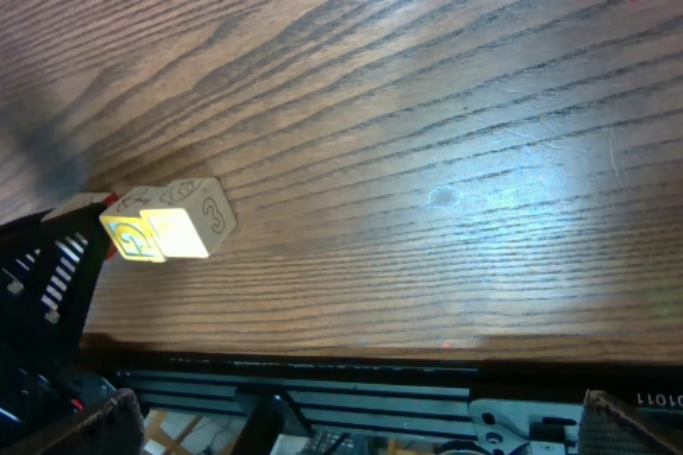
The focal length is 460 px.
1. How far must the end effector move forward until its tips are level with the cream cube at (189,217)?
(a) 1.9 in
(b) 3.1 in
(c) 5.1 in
(c) 5.1 in
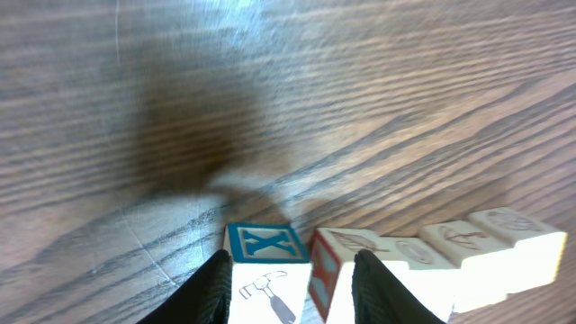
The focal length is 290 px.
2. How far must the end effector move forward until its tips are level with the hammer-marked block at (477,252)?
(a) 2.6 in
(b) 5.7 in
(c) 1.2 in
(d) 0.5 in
(c) 1.2 in
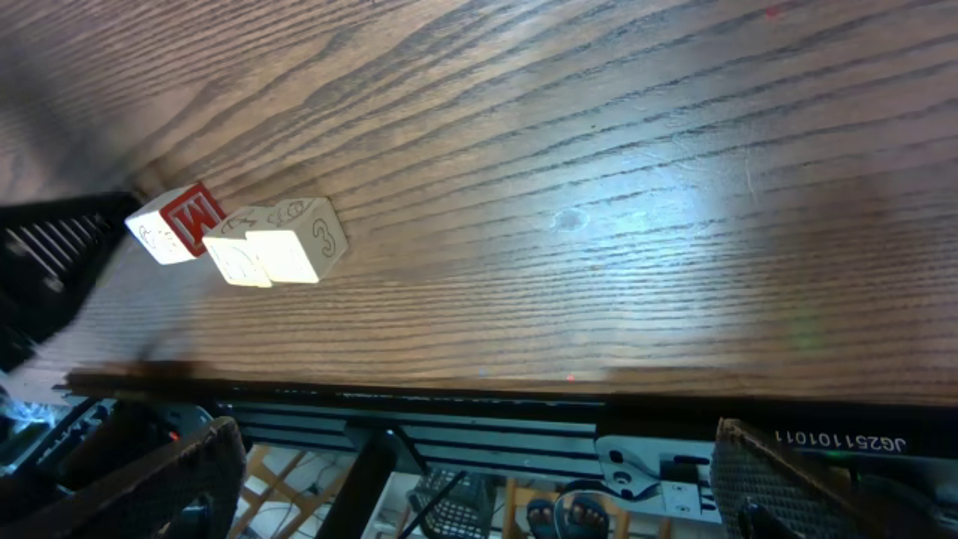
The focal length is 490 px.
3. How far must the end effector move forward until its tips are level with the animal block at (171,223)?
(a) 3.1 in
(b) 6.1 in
(b) 6.1 in
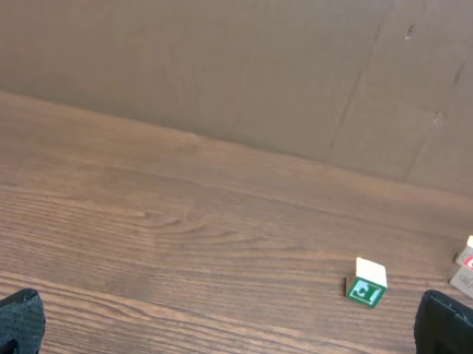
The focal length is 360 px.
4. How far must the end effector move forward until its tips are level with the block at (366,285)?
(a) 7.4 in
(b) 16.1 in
(a) 7.4 in
